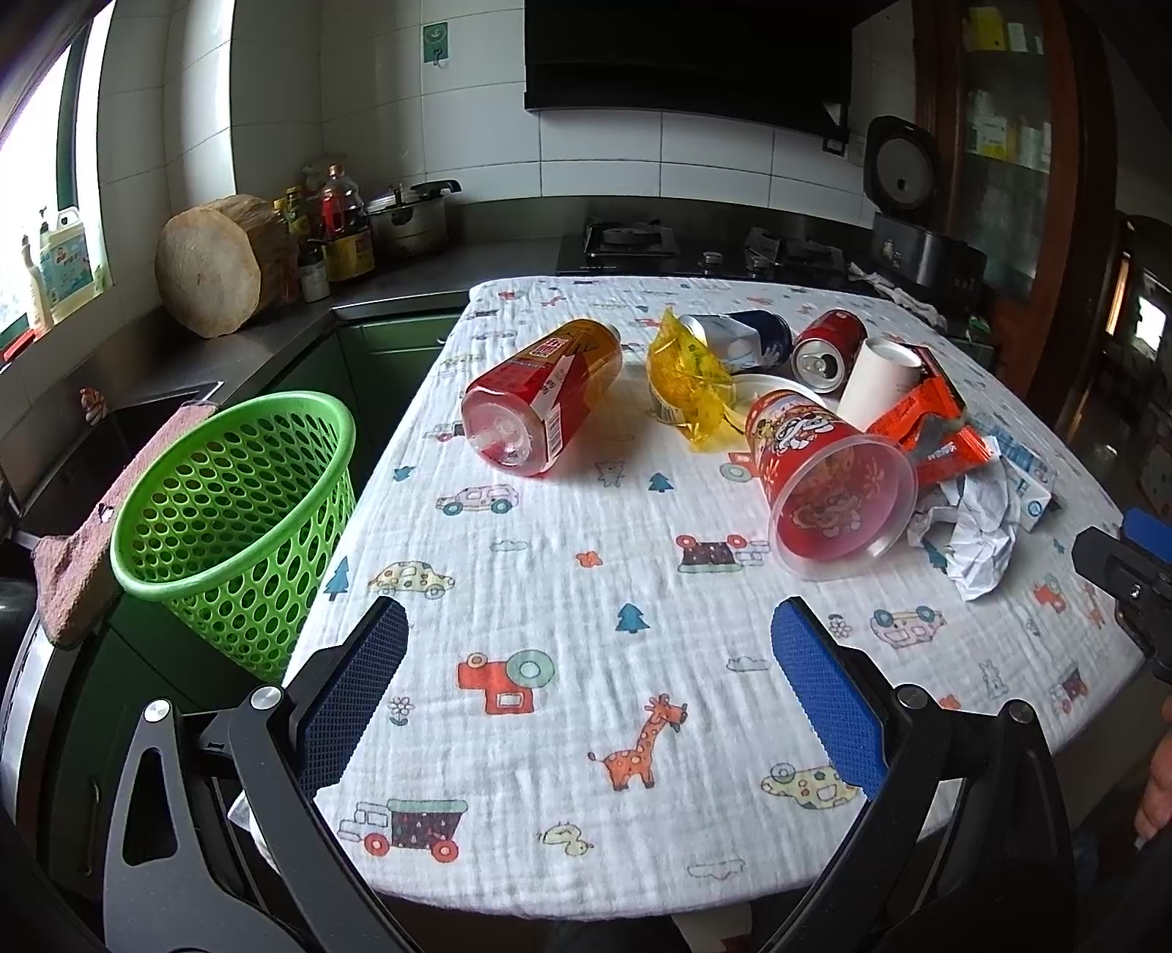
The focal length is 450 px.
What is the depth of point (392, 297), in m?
0.742
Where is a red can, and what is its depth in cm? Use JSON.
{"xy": [828, 345], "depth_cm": 36.1}
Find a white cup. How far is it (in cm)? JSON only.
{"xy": [888, 369], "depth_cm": 27.4}
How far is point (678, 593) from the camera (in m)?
0.230
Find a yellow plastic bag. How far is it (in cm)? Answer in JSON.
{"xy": [689, 382], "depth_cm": 32.7}
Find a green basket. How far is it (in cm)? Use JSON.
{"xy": [229, 531], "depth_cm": 39.7}
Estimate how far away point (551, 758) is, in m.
0.161
